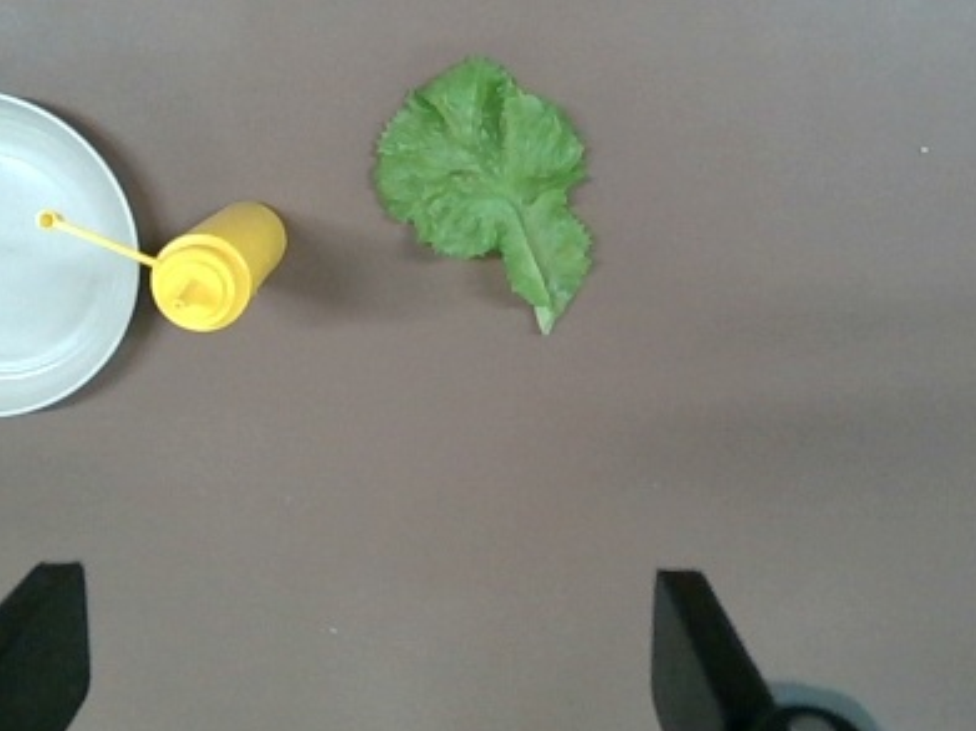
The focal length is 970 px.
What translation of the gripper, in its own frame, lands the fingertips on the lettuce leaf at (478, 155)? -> 3.6 centimeters right; 6.2 centimeters up; 42.0 centimeters forward
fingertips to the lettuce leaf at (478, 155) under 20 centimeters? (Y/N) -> N
